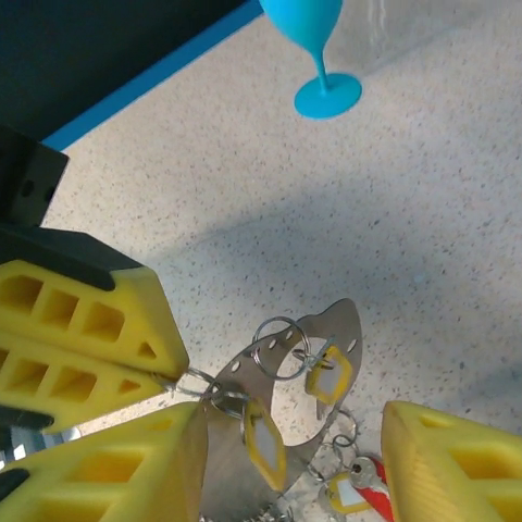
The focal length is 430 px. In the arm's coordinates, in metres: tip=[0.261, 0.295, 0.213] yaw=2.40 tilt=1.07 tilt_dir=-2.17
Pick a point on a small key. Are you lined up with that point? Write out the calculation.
Small key: at (367, 473)
Where the gripper would land if lowered vertically: (378, 503)
Offset right in the image ~ -0.006 m
Offset up in the image ~ 0.017 m
Image right, in the arm's axes = (cos(yaw), sin(yaw)) = (cos(2.40), sin(2.40)) = (-0.737, 0.675)
Image up, in the arm's axes = (-sin(yaw), cos(yaw)) = (-0.675, -0.737)
Move = offset right * image right + offset up * image up = -0.006 * (-0.737, 0.675) + 0.017 * (-0.675, -0.737) = (-0.007, -0.017) m
Target = tip + move = (0.261, 0.295) + (-0.007, -0.017) = (0.254, 0.278) m
Length of the move = sqrt((-0.007)**2 + (-0.017)**2) = 0.018 m
Lined up (within 0.02 m)? 0.018 < 0.02, so yes
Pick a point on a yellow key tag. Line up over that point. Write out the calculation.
Yellow key tag: at (345, 499)
Where the gripper would land if lowered vertically: (378, 503)
Offset right in the image ~ -0.020 m
Offset up in the image ~ 0.002 m
Image right, in the arm's axes = (cos(yaw), sin(yaw)) = (cos(2.40), sin(2.40)) = (-0.737, 0.675)
Image up, in the arm's axes = (-sin(yaw), cos(yaw)) = (-0.675, -0.737)
Move = offset right * image right + offset up * image up = -0.020 * (-0.737, 0.675) + 0.002 * (-0.675, -0.737) = (0.013, -0.015) m
Target = tip + move = (0.261, 0.295) + (0.013, -0.015) = (0.274, 0.280) m
Length of the move = sqrt(0.013**2 + (-0.015)**2) = 0.01985 m
Already lined up (within 0.02 m)? 0.01985 < 0.02, so yes
